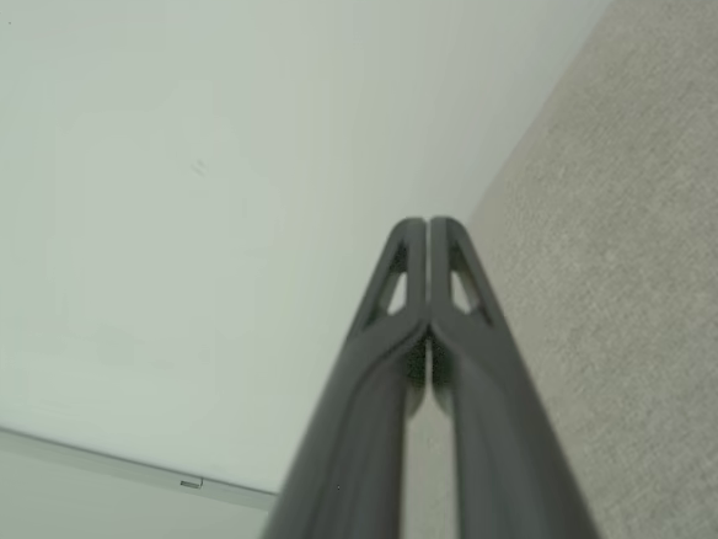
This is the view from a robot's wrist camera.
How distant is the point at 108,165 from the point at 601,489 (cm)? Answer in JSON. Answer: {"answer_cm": 66.9}
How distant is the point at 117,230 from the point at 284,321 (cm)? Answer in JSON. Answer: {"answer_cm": 24.8}
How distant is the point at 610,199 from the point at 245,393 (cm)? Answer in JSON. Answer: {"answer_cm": 79.9}
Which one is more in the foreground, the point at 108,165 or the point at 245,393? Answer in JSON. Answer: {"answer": "point at 108,165"}
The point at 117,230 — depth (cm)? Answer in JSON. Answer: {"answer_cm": 79.6}
